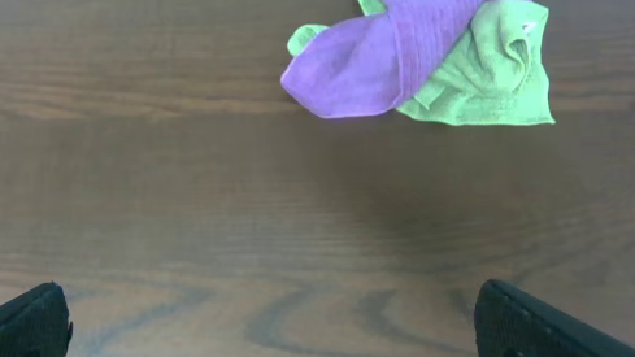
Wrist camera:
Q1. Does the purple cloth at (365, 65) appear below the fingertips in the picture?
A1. No.

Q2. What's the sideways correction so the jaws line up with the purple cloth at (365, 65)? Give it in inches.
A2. About 3.8 in right, I think.

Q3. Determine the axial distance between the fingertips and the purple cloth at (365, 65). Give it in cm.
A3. Something like 34.1 cm.

